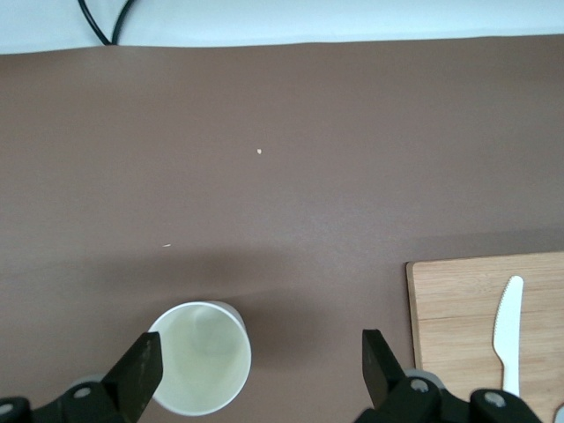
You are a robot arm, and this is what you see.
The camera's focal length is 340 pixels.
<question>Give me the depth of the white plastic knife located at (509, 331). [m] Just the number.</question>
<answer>0.311</answer>
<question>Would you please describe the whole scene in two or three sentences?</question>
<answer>The photo looks down on a plain brown surface, with a white cup near the bottom and a wooden board holding a white knife at the right. Two black gripper fingers reach in from the bottom edge. A pale strip with a black cable runs along the top.</answer>
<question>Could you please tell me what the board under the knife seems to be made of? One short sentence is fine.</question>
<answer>The board seems to be made of light-coloured wood.</answer>
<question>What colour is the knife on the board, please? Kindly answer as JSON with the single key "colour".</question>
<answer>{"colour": "white"}</answer>
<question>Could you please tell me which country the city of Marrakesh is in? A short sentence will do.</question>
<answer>Marrakesh is in Morocco.</answer>
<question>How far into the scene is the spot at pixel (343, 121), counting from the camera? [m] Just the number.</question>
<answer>0.347</answer>
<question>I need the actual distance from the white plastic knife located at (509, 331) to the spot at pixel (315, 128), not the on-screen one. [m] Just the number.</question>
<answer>0.266</answer>
